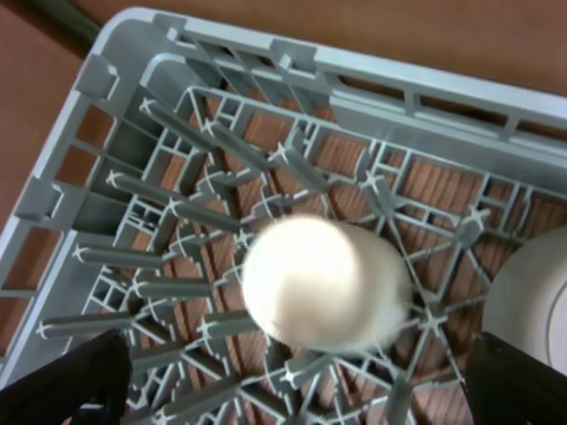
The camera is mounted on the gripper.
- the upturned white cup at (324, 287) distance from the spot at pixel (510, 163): 14.3 cm
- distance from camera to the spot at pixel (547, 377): 6.7 cm
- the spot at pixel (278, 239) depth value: 17.6 cm
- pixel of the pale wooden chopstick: not in view
